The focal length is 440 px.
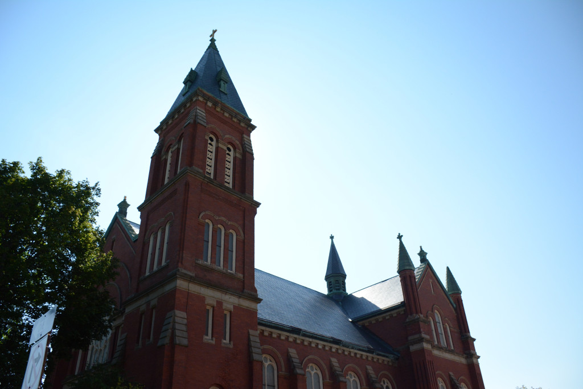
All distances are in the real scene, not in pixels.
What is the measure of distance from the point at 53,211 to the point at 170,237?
564 centimetres

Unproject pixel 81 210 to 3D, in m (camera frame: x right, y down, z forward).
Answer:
(-10.85, 0.82, 22.77)

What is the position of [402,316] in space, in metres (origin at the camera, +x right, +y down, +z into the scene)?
(8.81, 9.69, 34.84)

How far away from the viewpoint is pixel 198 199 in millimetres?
23984

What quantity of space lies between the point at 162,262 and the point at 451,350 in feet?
83.7

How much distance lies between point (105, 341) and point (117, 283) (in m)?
3.32

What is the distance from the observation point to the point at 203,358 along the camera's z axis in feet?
64.3

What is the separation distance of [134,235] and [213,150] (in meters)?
7.33

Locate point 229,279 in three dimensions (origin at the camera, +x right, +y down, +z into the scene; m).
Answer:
(-3.28, 4.49, 23.16)

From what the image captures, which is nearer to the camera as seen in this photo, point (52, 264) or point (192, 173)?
point (52, 264)

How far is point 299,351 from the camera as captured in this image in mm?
26203

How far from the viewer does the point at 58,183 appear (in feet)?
72.6

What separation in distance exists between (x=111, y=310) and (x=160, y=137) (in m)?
12.9

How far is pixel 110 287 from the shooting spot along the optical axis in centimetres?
2689

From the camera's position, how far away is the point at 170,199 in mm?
24875

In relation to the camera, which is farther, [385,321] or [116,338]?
[385,321]

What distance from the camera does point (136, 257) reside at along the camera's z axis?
2512 cm

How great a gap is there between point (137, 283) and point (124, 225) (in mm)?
6383

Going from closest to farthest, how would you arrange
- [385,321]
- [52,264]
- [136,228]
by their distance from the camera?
[52,264]
[136,228]
[385,321]

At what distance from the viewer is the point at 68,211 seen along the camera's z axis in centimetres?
2147

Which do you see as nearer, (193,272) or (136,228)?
(193,272)

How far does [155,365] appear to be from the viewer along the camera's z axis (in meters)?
18.8

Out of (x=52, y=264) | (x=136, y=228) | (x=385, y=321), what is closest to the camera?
(x=52, y=264)
